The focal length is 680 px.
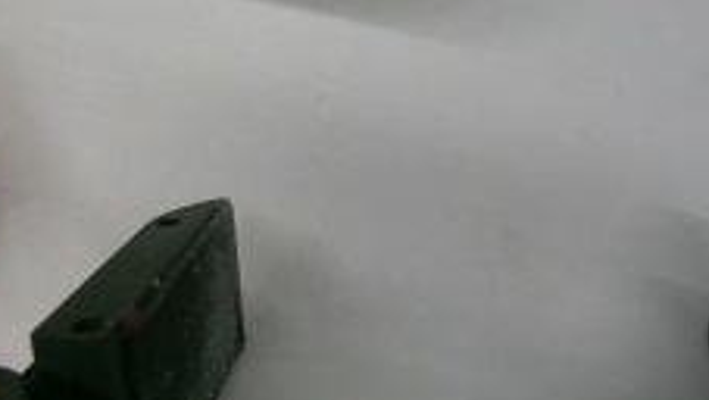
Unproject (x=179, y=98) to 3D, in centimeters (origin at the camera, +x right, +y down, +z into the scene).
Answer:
(-3.2, -1.8, 12.8)

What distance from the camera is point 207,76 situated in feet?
0.428

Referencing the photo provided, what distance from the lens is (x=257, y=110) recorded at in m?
0.126

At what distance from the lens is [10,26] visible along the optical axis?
0.141 metres

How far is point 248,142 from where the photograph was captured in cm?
12.2

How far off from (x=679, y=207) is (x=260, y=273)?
6.9 cm

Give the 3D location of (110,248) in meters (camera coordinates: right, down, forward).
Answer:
(-0.039, 0.008, 0.113)

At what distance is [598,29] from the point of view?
0.129 m

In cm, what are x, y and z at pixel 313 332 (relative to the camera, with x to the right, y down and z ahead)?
(-0.6, 2.0, 10.3)

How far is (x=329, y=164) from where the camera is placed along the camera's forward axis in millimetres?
118

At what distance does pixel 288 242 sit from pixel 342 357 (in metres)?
0.022

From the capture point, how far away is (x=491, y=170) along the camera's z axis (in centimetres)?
11.5

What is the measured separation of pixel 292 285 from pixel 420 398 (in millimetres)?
27

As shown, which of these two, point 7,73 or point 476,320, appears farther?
point 7,73

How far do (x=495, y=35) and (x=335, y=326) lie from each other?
2.55 inches

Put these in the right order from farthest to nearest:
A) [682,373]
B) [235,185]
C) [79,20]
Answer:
[79,20], [235,185], [682,373]

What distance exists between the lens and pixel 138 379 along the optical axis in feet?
0.210

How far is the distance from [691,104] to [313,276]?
0.075 metres

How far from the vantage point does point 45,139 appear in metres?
0.126

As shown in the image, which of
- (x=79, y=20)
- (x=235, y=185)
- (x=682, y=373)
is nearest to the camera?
(x=682, y=373)

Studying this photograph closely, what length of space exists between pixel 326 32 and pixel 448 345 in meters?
0.066

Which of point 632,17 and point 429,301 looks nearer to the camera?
point 429,301
